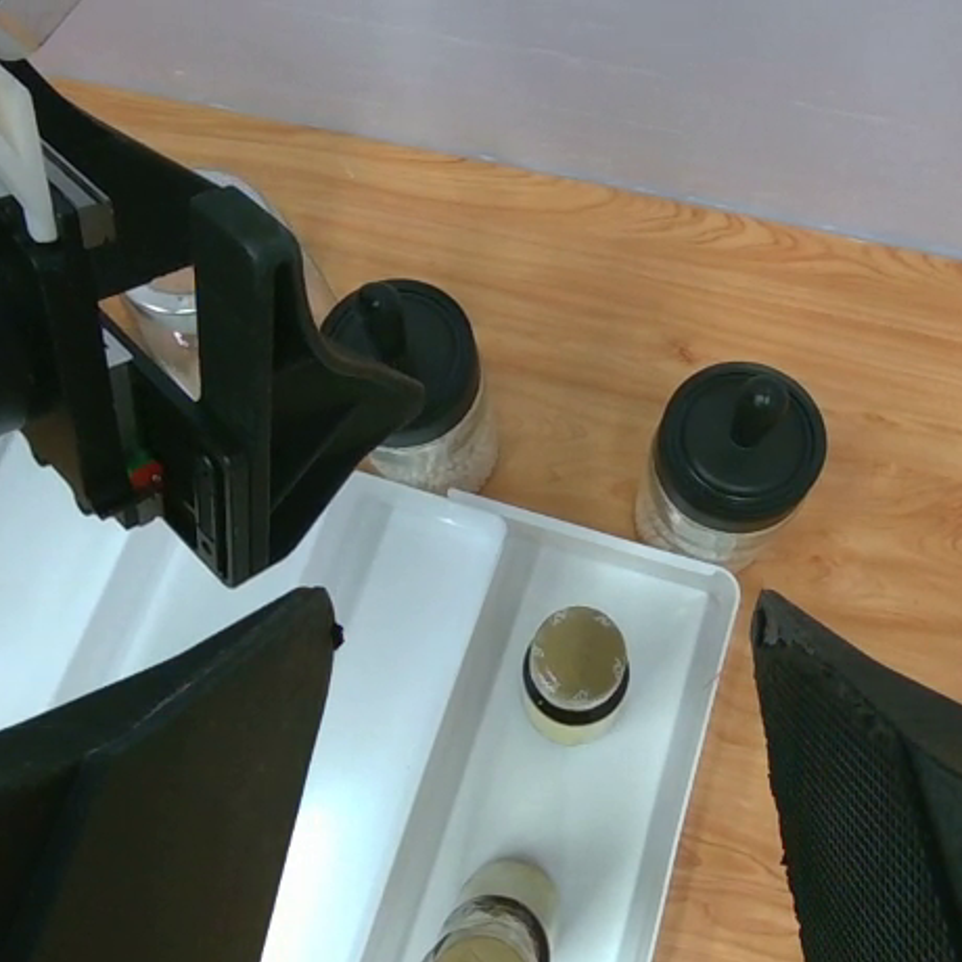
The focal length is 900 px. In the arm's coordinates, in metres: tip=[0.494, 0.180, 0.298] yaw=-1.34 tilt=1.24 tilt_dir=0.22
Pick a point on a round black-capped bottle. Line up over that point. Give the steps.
Round black-capped bottle: pixel (741, 446)
Where the gripper would land: (548, 728)
Offset right in the picture ≈ 0.069 m
Offset up in the picture ≈ 0.099 m
Picture right, in the arm's axes = (cos(yaw), sin(yaw)) = (cos(-1.34), sin(-1.34)) = (0.229, -0.973)
Picture up, in the arm's axes = (-sin(yaw), cos(yaw)) = (0.973, 0.229)
Move = offset right × picture right + offset up × picture up = 0.069 × (0.229, -0.973) + 0.099 × (0.973, 0.229) = (0.112, -0.044) m
New position = tip + move = (0.494, 0.180) + (0.112, -0.044) = (0.606, 0.136) m
Length of the move = √(0.112² + (-0.044)²) = 0.120 m
Lined up before moving (within 0.02 m)? 0.120 ≥ 0.02, so no
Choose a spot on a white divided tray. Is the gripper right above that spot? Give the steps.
White divided tray: pixel (32, 603)
Where the gripper would land: (548, 728)
Offset right in the picture ≈ -0.244 m
Offset up in the picture ≈ 0.068 m
Picture right, in the arm's axes = (cos(yaw), sin(yaw)) = (cos(-1.34), sin(-1.34)) = (0.229, -0.973)
Picture up, in the arm's axes = (-sin(yaw), cos(yaw)) = (0.973, 0.229)
Move = offset right × picture right + offset up × picture up = -0.244 × (0.229, -0.973) + 0.068 × (0.973, 0.229) = (0.010, 0.253) m
New position = tip + move = (0.494, 0.180) + (0.010, 0.253) = (0.504, 0.433) m
Length of the move = √(0.010² + 0.253²) = 0.253 m
Lined up (within 0.02 m)? 0.253 ≥ 0.02, so no
